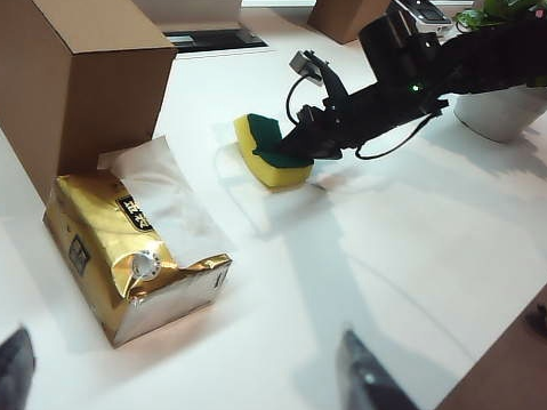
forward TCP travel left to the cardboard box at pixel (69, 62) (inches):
11.5
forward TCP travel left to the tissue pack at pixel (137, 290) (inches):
8.2
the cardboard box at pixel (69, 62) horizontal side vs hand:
left
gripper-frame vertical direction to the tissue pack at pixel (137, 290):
down
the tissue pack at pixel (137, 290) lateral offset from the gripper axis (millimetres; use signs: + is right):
-62
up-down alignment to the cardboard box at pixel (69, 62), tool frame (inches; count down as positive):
2.1
